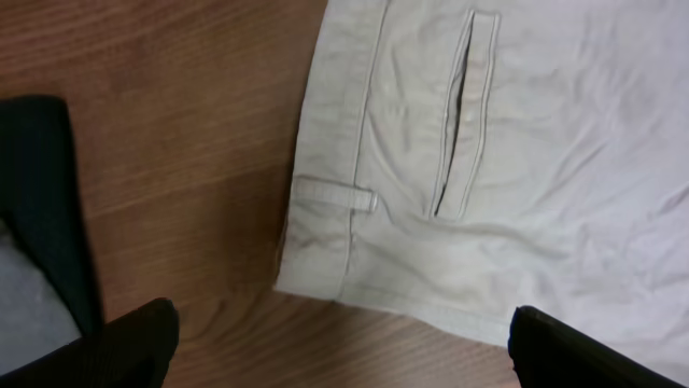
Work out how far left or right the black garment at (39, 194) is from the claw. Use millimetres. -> 220 to the left
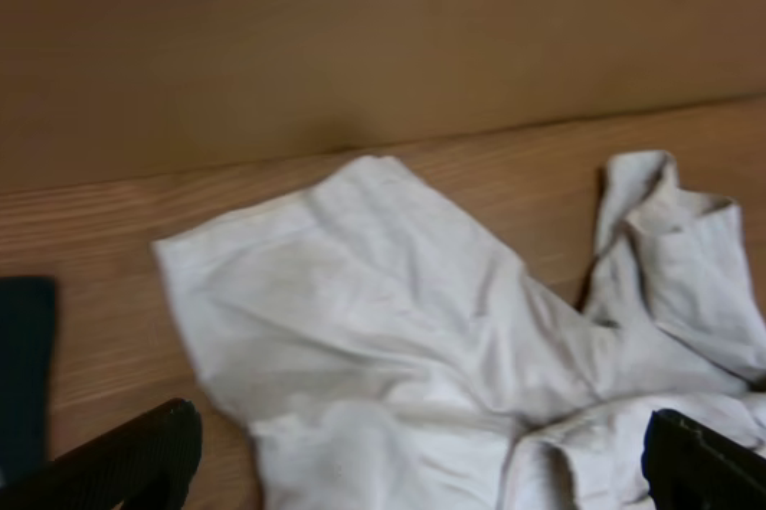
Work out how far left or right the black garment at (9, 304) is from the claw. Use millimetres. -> 284 to the left
